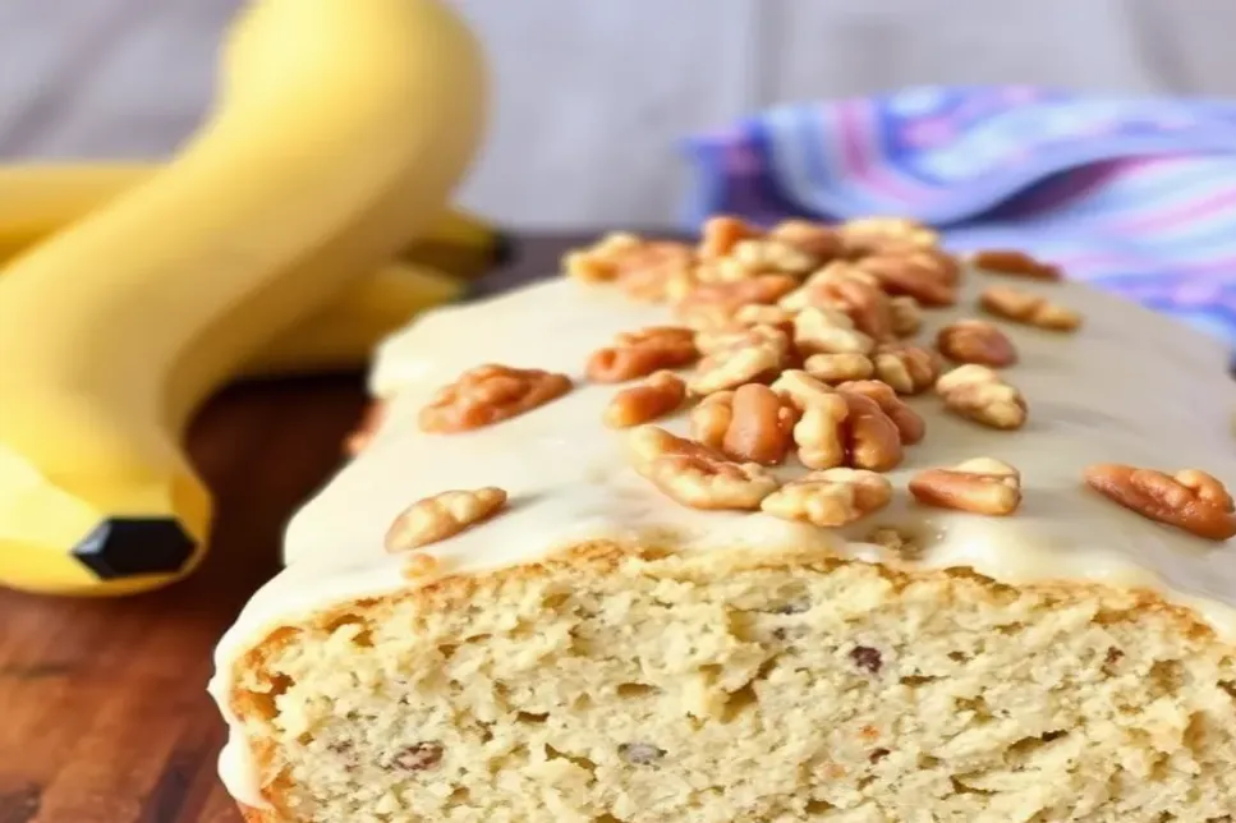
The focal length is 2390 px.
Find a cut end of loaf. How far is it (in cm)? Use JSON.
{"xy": [772, 754], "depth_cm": 24.0}
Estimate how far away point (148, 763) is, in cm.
27.5
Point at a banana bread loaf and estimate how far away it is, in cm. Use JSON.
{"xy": [787, 610], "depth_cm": 23.2}
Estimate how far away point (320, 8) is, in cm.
37.4
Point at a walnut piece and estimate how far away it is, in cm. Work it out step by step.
Location: (490, 398)
Edge pixels: (417, 417), (568, 377)
Size in pixels = √((568 - 417)² + (417 - 377)²) = 156 px
Real size ≈ 1.7 cm
Depth = focal length · real size / size in pixels = 2390 · 1.7 / 156 = 26.0 cm
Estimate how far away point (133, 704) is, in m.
0.285
